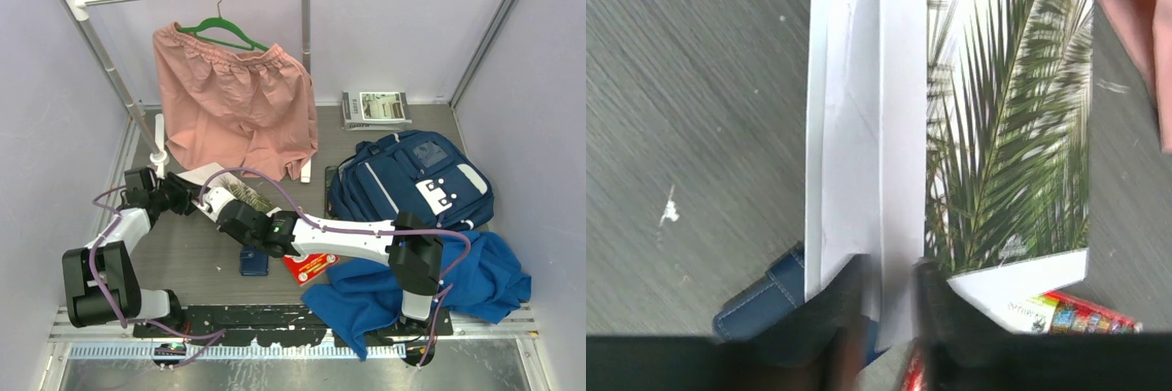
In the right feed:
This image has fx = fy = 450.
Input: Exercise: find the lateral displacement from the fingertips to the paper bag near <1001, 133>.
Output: Right: 4.8 cm
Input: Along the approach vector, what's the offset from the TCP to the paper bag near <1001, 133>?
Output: About 6.6 cm
